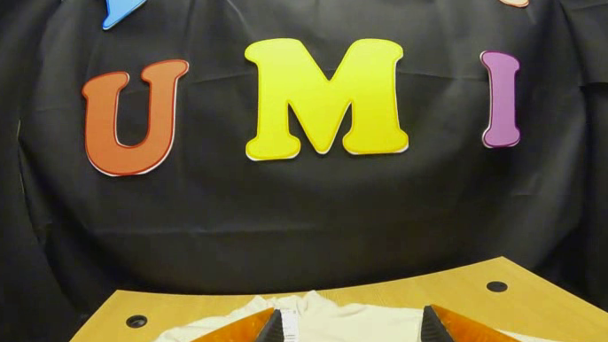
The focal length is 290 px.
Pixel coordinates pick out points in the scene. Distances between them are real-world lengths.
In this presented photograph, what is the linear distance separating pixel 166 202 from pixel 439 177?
0.62m

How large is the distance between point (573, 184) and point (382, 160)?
0.66 m

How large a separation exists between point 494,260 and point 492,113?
45.6 cm

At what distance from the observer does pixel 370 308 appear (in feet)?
1.59

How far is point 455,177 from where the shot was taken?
1.968 ft

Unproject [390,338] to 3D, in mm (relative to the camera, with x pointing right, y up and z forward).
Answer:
(129, -309, 372)

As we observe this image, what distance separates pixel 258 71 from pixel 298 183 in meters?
0.28

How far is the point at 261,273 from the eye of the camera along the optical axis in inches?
23.66

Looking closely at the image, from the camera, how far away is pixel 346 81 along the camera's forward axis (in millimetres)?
568

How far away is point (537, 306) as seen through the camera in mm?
365

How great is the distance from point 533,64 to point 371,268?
0.81 meters

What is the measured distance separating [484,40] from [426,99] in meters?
0.28

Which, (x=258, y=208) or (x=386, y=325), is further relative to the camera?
(x=258, y=208)

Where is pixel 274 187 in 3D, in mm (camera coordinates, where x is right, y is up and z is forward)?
(-62, -37, 583)

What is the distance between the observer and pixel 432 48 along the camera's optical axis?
0.58 m

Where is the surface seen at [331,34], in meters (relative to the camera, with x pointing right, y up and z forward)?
(0.048, 0.349, 0.571)

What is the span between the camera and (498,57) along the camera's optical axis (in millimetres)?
564

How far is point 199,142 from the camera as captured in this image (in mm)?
581

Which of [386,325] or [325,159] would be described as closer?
[386,325]

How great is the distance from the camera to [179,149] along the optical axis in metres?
0.58
